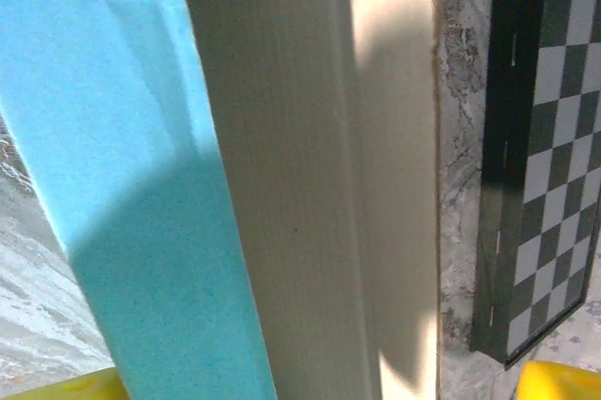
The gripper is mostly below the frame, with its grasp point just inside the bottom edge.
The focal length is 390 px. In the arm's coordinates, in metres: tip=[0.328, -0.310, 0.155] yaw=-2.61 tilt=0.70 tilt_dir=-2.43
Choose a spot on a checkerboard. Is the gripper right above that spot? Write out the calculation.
Checkerboard: pixel (583, 32)
Spot straight below the gripper: (154, 241)
Gap right in the image ≈ 0.333 m
Gap up in the image ≈ 0.119 m
Image right, in the arm's axes = (cos(yaw), sin(yaw)) = (cos(-2.61), sin(-2.61)) = (-0.862, -0.507)
Image up, in the arm's axes = (-sin(yaw), cos(yaw)) = (0.507, -0.862)
Move = gap right × image right + gap up × image up = 0.333 × (-0.862, -0.507) + 0.119 × (0.507, -0.862) = (-0.227, -0.271) m
Target = tip + move = (0.328, -0.310) + (-0.227, -0.271) = (0.101, -0.581) m
Length of the move = √((-0.227)² + (-0.271)²) = 0.354 m
Lined up (within 0.02 m)? 0.354 ≥ 0.02, so no
